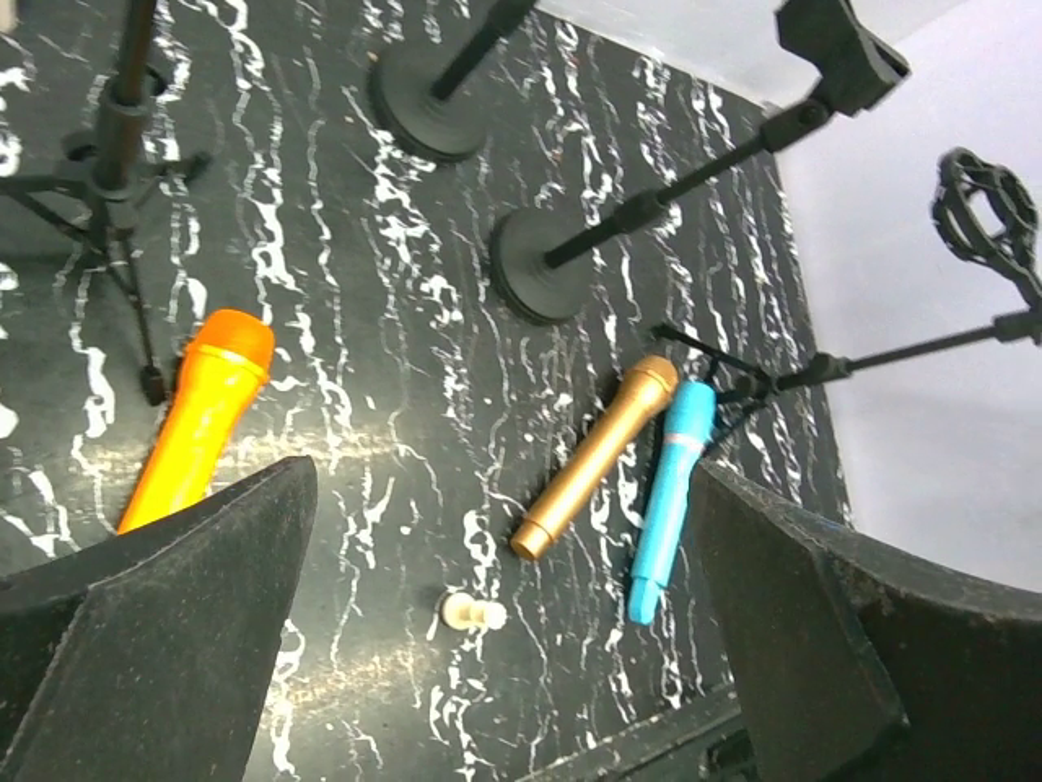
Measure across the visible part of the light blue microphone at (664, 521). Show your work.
Real size ≈ 23.4 cm
Endpoints: (639, 622), (699, 382)
Size in the image = √((699 - 639)² + (622 - 382)²) = 247 px
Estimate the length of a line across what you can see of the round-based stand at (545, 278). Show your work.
Real size ≈ 10.5 cm
Endpoints: (509, 213), (567, 318)
Size in the image = √((567 - 509)² + (318 - 213)²) = 120 px
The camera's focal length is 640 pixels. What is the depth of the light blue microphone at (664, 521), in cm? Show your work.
Depth = focal length × real size / size in the image = 640 × 23.4 / 247 = 60.6 cm
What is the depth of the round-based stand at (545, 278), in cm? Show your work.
Depth = focal length × real size / size in the image = 640 × 10.5 / 120 = 56.0 cm
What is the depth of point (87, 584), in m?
0.075
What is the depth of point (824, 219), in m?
0.865
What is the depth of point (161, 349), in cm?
39.0
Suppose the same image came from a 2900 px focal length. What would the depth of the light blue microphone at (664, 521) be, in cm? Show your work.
Depth = focal length × real size / size in the image = 2900 × 23.4 / 247 = 274.7 cm
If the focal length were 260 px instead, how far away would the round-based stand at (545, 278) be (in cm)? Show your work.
Depth = focal length × real size / size in the image = 260 × 10.5 / 120 = 22.8 cm
